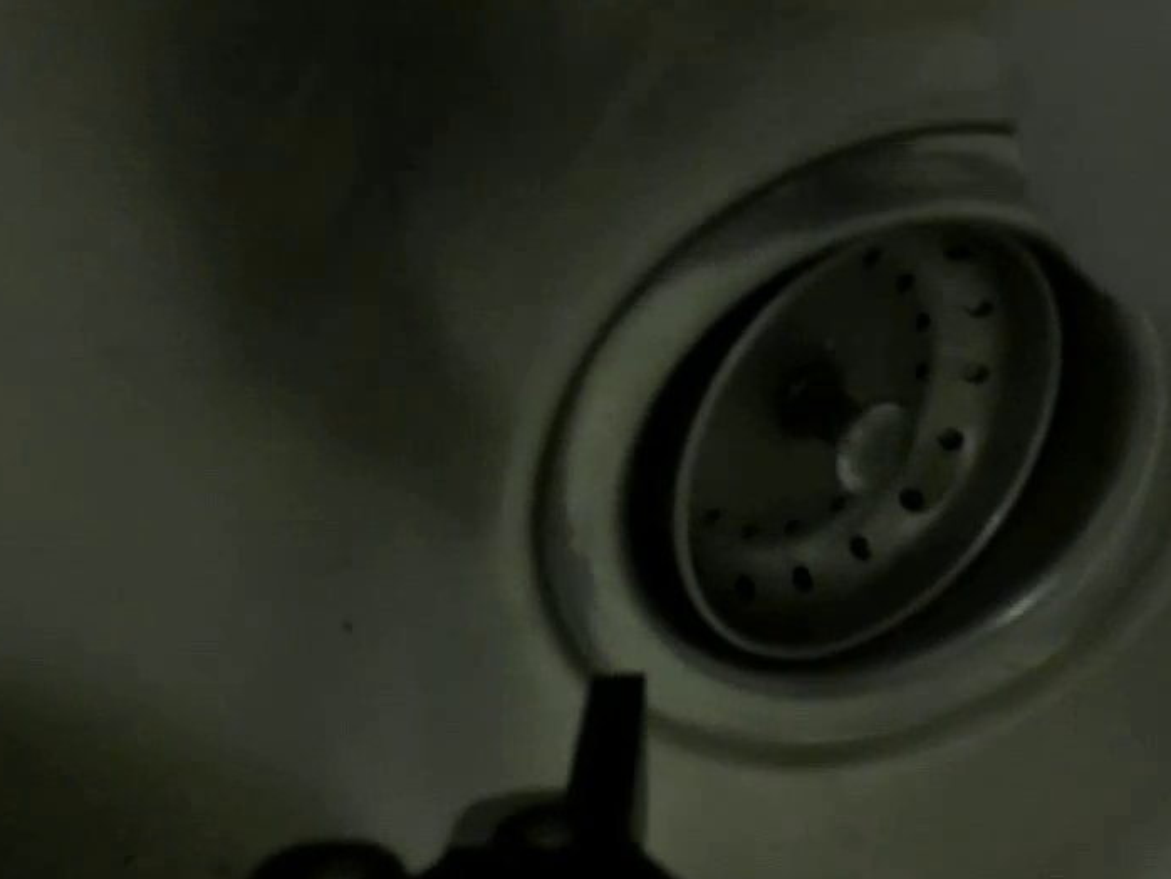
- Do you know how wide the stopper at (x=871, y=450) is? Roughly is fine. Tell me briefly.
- Roughly 73 mm.
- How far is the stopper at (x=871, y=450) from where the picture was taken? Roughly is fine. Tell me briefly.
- About 186 mm from the camera.
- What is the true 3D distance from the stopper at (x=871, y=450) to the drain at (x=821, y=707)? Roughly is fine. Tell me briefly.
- Approximately 52 mm.
